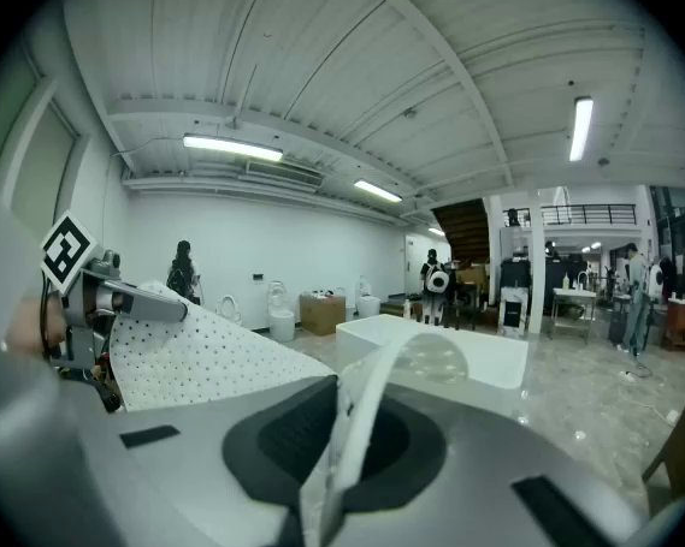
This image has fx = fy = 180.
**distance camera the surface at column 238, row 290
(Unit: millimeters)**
3061 mm

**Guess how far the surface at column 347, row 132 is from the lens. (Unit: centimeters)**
216.7 cm

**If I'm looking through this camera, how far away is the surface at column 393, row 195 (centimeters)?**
339.2 cm

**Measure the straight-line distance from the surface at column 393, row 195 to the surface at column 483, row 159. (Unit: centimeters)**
178.1 cm

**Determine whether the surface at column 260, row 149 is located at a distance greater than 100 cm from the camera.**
yep

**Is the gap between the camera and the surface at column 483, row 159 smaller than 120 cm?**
nope

